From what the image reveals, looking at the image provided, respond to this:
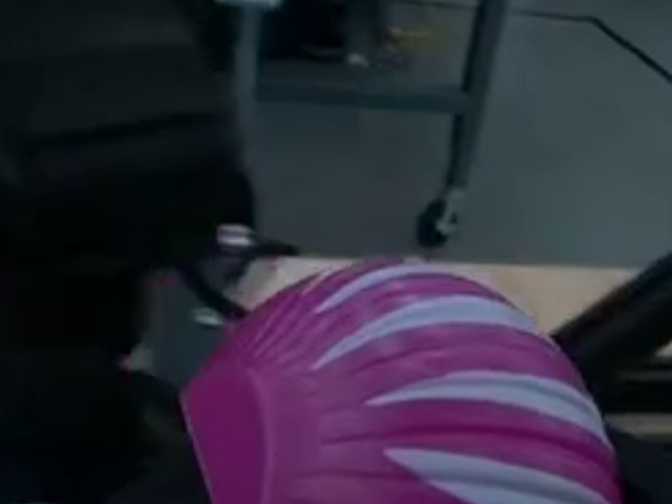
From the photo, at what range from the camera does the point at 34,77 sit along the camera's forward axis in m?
0.240

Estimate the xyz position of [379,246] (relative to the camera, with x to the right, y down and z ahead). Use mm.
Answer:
(117, -12, 2417)

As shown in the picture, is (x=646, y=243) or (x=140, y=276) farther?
(x=646, y=243)

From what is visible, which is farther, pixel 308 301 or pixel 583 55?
pixel 583 55

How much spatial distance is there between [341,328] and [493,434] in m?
0.020

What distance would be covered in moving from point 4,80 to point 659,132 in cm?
344.8

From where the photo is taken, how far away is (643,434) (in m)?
0.382

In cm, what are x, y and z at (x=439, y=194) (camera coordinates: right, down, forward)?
(28.5, -15.5, 246.5)

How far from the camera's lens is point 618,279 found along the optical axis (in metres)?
0.532

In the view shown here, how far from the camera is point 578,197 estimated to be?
278.1cm

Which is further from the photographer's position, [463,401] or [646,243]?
[646,243]

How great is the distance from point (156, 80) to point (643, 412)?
27.1cm

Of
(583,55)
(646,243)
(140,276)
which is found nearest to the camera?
(140,276)

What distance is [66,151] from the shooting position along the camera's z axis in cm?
24.2

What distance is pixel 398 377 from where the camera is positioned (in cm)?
8.5

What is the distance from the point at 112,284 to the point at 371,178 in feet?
8.213

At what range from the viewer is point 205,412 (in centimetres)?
9.2

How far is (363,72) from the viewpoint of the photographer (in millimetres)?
2420

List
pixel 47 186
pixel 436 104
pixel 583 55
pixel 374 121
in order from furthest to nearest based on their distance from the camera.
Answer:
pixel 583 55 > pixel 374 121 > pixel 436 104 > pixel 47 186

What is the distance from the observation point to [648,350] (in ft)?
1.036

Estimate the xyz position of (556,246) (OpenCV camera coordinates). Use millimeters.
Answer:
(618, -13, 2490)

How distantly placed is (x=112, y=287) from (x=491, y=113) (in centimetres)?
315.9

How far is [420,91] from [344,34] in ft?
1.533
